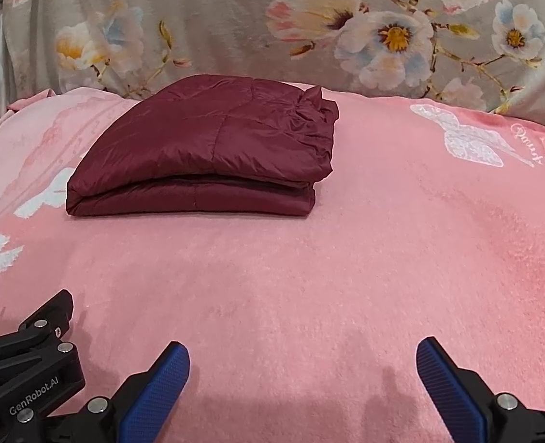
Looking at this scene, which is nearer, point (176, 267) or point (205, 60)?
point (176, 267)

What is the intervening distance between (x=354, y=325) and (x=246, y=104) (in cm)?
22.5

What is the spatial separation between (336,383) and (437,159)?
1.125ft

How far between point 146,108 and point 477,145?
500 mm

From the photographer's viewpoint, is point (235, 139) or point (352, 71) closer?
point (235, 139)

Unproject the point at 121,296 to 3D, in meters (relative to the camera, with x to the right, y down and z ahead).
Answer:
(-0.102, 0.047, 0.175)

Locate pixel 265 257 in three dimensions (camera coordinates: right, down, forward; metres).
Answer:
(-0.005, 0.024, 0.202)

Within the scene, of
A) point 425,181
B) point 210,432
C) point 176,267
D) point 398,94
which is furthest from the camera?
point 398,94

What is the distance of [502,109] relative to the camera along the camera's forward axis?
524 millimetres

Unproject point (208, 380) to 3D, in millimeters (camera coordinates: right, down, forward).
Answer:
(-33, 77, 129)

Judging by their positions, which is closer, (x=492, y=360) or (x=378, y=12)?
(x=492, y=360)

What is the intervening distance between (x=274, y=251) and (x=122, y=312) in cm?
11.2

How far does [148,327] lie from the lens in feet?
0.509

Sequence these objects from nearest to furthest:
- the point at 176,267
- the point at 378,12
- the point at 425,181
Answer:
the point at 176,267 < the point at 425,181 < the point at 378,12

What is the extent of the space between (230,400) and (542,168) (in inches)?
24.66

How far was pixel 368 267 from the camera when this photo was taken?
19.1 centimetres

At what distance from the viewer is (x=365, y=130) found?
41.1cm

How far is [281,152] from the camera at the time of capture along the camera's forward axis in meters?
0.229

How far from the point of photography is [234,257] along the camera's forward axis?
20.3cm

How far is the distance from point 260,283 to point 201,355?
0.196 ft

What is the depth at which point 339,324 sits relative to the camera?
15.5 centimetres

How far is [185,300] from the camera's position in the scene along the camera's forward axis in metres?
0.172

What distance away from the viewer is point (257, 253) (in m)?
0.207
